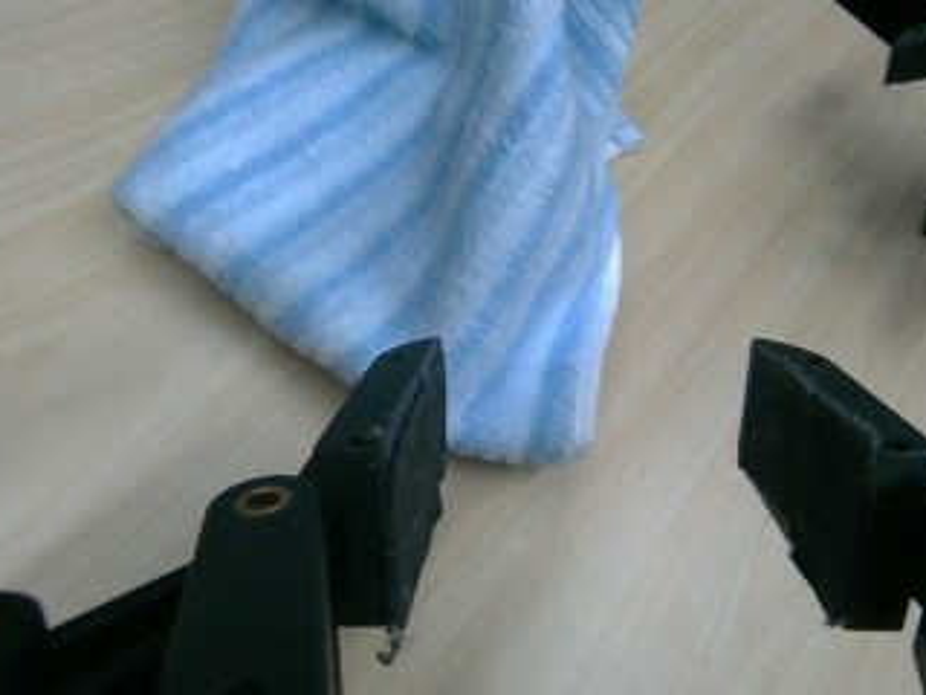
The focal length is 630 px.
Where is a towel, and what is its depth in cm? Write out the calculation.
Location: (368, 178)
Edges: (140, 231), (617, 231)
Span in pixels = 617 - 140 = 477 px
Physical span ≈ 13.1 cm
Distance from the camera = focal length × physical span / span in pixels = 630 × 13.1 / 477 = 17.3 cm
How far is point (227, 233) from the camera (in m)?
0.16
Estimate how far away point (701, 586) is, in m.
0.18
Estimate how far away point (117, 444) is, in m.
0.15
